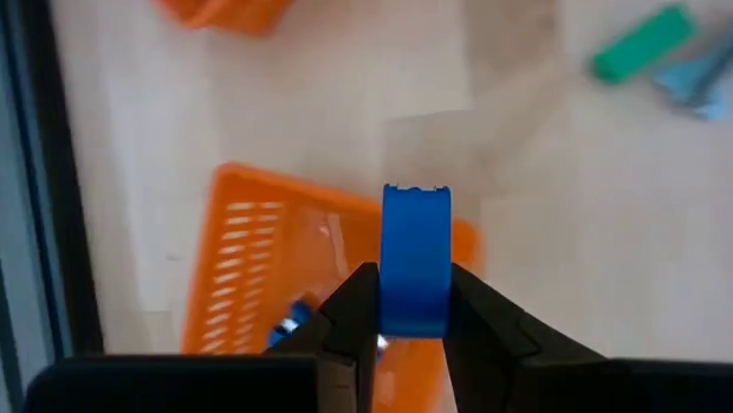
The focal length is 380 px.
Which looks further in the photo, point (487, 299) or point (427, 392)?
point (427, 392)

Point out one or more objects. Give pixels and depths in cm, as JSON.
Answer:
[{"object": "small blue block", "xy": [416, 263], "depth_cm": 8.7}]

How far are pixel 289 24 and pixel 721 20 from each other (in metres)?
0.212

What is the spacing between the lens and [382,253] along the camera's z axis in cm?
8.8

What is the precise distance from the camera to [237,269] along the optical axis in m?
0.191

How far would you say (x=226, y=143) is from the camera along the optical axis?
0.729 ft

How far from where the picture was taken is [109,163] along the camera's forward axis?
0.235 meters

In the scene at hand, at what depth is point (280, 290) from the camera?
0.218 m

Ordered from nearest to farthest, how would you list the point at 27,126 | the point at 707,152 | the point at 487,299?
1. the point at 487,299
2. the point at 707,152
3. the point at 27,126

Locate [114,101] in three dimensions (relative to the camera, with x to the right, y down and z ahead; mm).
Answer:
(-153, -64, 233)

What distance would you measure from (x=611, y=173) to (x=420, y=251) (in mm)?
152

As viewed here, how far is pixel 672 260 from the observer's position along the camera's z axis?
186mm

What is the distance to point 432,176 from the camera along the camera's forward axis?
0.203 metres

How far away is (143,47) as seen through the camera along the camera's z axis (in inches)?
8.97

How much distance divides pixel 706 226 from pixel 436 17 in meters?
0.169

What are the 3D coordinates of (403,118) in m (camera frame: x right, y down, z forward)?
(0.020, -0.047, 0.205)

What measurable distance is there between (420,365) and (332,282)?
0.217 ft

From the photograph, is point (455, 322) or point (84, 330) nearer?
point (455, 322)
